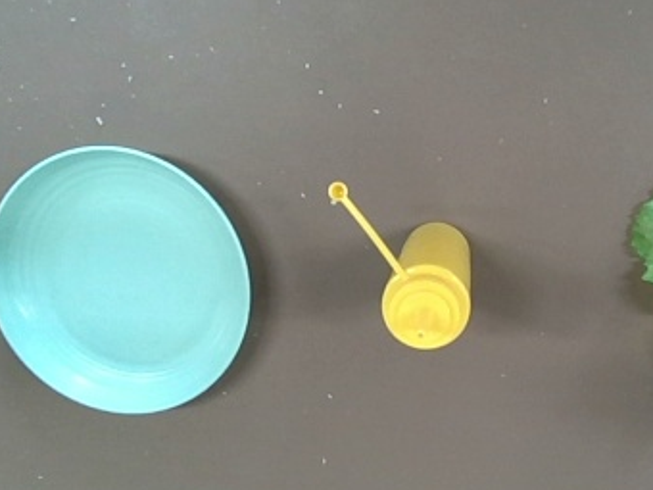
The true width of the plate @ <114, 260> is 19.8 centimetres.
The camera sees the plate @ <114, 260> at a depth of 54.9 centimetres.
